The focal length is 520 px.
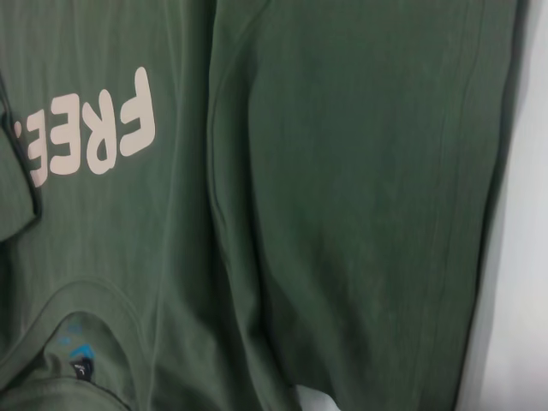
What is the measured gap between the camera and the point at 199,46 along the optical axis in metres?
0.24

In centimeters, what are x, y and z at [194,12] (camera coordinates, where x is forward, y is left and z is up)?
(24.5, 4.0, 9.2)

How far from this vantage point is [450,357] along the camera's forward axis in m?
0.19

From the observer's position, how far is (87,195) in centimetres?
33.6

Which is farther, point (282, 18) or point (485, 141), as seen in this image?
point (282, 18)

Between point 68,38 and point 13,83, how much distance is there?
0.08 meters

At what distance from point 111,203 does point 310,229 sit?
5.97 inches

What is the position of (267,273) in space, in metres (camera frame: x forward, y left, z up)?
(0.235, 0.005, -0.030)

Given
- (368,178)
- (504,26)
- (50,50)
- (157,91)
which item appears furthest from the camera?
(50,50)

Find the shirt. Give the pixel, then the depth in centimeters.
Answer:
[342, 170], 21.4 centimeters

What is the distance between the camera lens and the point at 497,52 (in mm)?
178

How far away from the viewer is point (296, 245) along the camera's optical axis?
227 mm

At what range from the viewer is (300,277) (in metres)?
0.23

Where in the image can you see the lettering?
(95, 128)

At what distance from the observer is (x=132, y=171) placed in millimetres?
307

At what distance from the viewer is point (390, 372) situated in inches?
7.94

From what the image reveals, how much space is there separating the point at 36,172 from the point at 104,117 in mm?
90

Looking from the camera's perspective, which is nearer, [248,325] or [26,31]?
[248,325]

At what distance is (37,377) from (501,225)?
32.1cm
